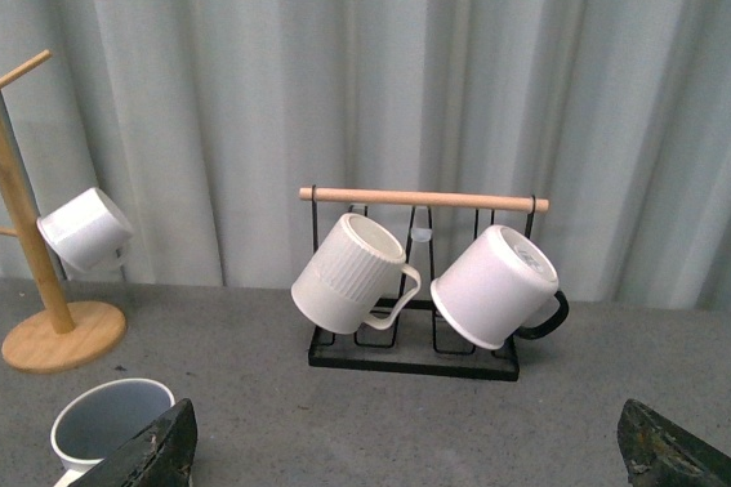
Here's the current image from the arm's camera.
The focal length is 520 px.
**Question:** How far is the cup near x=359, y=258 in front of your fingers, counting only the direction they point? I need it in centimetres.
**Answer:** approximately 34.9 cm

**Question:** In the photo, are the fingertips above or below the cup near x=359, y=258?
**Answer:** below

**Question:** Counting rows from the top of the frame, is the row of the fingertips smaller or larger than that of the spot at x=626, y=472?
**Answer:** smaller

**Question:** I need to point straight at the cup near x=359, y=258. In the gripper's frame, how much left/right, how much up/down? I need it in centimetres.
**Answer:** 0.6 cm left and 13.5 cm down

